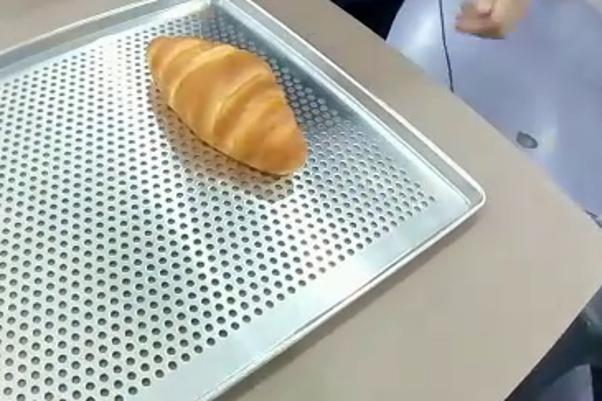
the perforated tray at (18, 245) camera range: 33.4 cm.
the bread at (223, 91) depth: 36.0 cm.
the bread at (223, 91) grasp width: 6.6 cm.
